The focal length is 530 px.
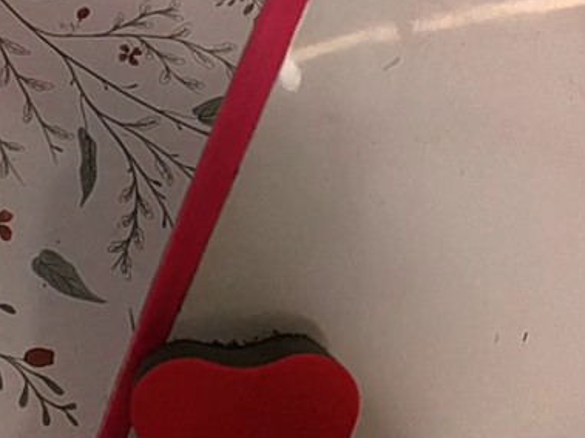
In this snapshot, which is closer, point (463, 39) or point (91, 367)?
point (463, 39)

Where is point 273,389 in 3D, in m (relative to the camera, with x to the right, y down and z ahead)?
(-0.003, 0.027, 0.081)

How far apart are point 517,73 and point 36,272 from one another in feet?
0.571

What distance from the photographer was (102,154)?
211 mm

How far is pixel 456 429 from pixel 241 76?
0.101m

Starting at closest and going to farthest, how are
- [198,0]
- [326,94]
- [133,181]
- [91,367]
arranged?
1. [326,94]
2. [91,367]
3. [133,181]
4. [198,0]

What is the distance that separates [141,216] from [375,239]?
5.49 inches

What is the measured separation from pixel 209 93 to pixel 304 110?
17.5cm

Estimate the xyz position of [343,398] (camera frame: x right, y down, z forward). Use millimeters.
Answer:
(9, 30, 84)

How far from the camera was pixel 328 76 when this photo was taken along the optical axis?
0.265 feet

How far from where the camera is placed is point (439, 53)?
0.083 m

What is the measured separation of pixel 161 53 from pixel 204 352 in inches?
7.64

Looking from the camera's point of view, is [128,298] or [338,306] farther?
[128,298]

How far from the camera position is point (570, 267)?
110 mm

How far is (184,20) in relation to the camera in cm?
25.4

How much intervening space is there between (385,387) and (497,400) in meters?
0.036

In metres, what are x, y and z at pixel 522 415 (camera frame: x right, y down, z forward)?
(0.064, 0.053, 0.129)

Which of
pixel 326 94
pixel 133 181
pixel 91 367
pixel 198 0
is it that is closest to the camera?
pixel 326 94

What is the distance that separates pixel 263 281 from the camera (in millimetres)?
93

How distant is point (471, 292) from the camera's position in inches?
4.14

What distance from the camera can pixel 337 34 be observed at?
0.257 feet

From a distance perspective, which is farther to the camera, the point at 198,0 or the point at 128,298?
the point at 198,0

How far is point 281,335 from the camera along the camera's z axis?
9.7 cm
